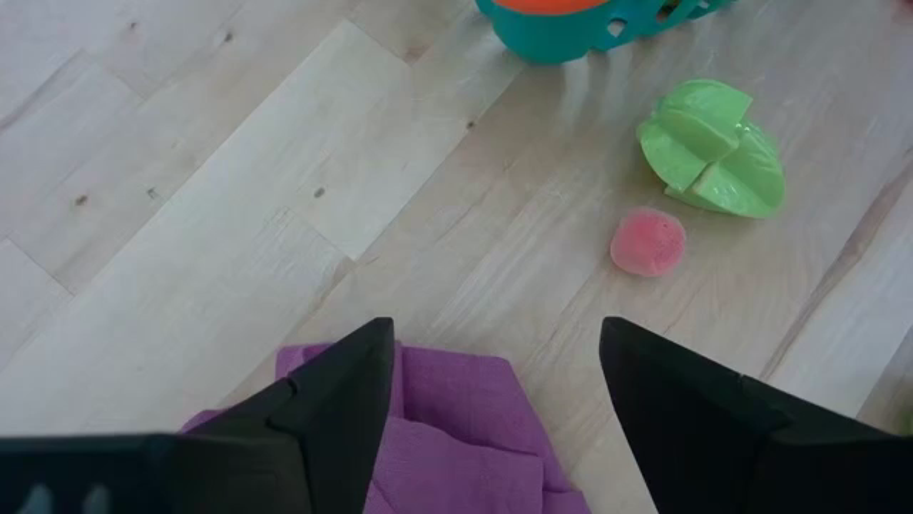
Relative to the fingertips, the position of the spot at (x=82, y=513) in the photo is lower.
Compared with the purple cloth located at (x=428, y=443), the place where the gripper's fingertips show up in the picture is higher.
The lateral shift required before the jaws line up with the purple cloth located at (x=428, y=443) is 21 mm left.
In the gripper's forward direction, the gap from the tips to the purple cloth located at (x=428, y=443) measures 34 mm.
